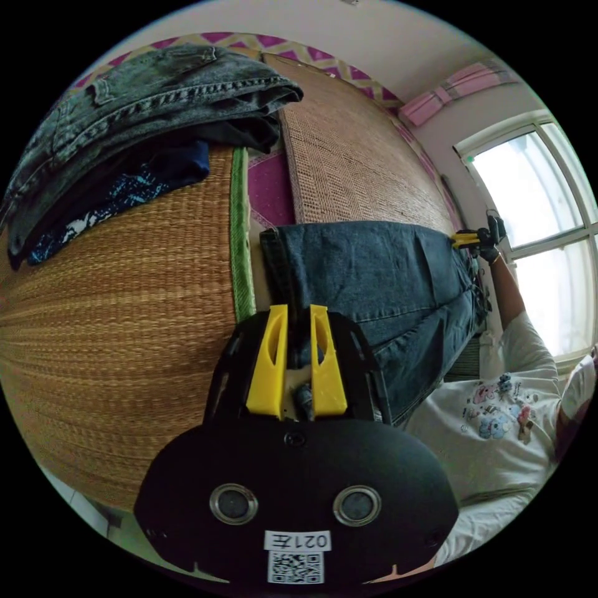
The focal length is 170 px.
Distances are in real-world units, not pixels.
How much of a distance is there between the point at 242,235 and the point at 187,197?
79mm

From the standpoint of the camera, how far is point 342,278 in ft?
0.768

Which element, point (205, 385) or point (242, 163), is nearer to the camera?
point (205, 385)

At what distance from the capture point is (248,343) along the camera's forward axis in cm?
8.9

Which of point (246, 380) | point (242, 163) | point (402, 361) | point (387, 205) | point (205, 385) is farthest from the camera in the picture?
point (387, 205)

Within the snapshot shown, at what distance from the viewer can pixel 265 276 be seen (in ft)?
0.643

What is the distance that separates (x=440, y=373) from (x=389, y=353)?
0.832 ft

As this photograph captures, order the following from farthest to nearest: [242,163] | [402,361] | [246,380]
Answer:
[402,361] > [242,163] > [246,380]

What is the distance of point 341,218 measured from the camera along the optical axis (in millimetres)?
258

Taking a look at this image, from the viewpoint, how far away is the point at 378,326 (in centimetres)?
25.9

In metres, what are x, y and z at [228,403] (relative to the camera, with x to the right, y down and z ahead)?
(-0.030, 0.040, 0.060)

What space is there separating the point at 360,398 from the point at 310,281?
0.159 m

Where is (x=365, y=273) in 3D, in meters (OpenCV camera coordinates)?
(0.100, -0.049, 0.260)

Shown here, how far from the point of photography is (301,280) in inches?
7.61

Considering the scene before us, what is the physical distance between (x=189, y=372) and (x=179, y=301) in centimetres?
6.4

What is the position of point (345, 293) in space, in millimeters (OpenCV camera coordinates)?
(59, -16, 235)

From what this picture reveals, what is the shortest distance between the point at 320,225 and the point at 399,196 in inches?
13.86

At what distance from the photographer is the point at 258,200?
0.208m

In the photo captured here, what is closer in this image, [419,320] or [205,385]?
[205,385]

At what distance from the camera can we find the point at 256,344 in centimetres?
8.8

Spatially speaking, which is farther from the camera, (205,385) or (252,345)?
(205,385)

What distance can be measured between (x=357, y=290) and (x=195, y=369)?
0.736 feet

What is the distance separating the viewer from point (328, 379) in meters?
0.072
